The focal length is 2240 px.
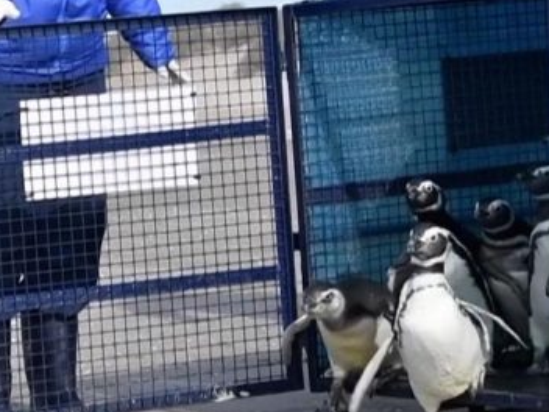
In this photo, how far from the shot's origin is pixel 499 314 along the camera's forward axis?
26.5 ft

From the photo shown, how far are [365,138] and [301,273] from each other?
561mm

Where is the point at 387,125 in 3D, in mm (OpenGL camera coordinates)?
(419, 298, -8323)

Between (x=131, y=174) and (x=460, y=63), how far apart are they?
4.56 feet

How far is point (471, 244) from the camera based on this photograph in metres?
8.06

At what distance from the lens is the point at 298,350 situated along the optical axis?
7991 millimetres

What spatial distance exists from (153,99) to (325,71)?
71 cm

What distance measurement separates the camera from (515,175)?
853 cm

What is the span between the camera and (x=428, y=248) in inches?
294

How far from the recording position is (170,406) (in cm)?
787

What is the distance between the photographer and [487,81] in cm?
842

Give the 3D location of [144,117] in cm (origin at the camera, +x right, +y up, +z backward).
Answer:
(-46, 31, -782)

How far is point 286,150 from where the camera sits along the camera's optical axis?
8.05 meters

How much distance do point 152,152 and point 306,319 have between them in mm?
795

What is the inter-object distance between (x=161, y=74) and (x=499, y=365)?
163 cm

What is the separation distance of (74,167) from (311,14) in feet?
3.45

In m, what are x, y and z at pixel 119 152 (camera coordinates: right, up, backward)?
(-0.54, 0.19, -7.77)

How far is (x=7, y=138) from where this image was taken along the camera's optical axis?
25.4 ft
